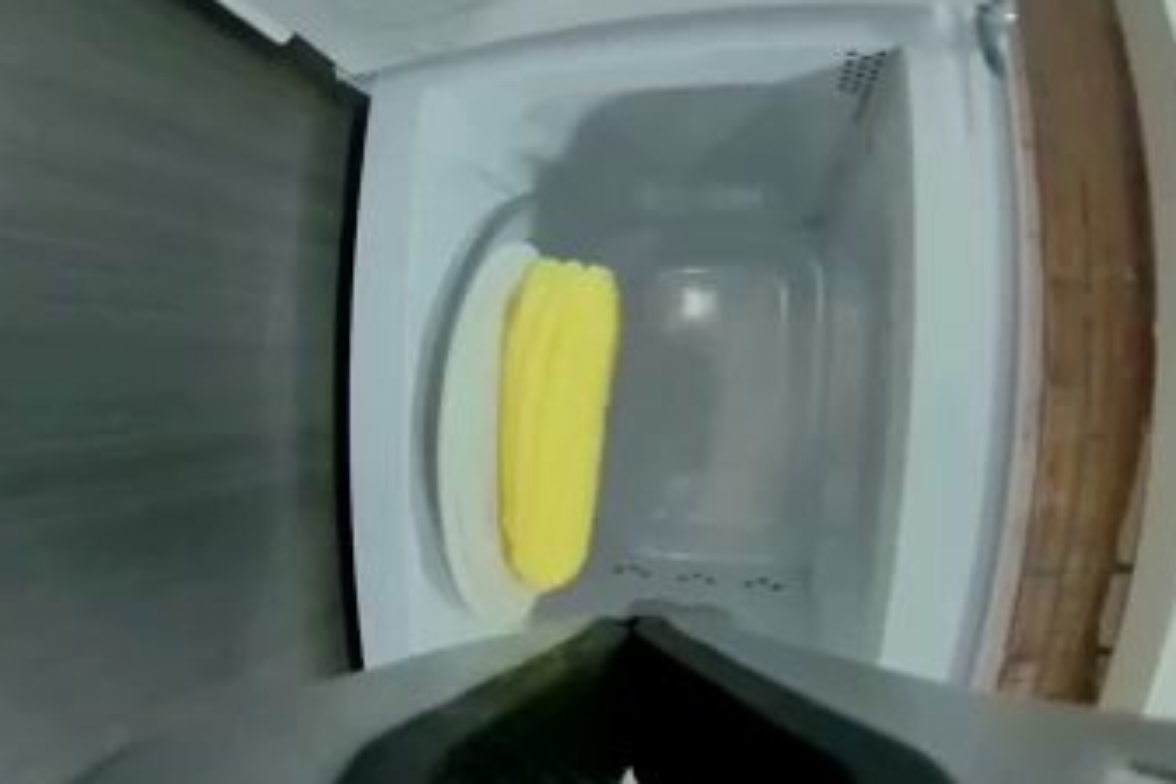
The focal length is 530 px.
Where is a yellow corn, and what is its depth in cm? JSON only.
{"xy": [558, 344], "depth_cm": 22.6}
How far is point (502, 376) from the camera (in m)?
0.221
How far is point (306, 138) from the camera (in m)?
0.174
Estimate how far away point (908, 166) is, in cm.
15.4
